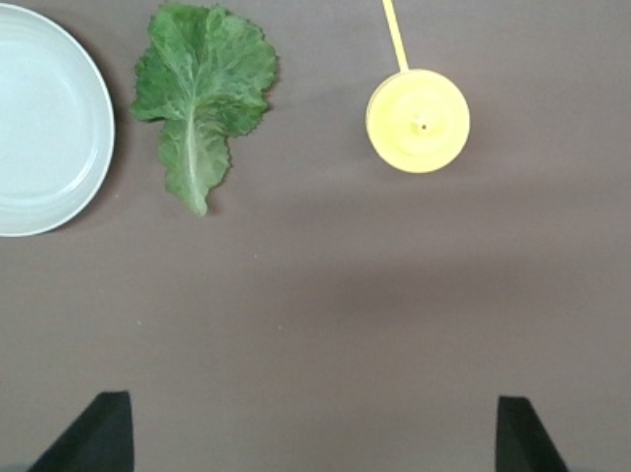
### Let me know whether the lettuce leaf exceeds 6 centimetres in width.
Yep

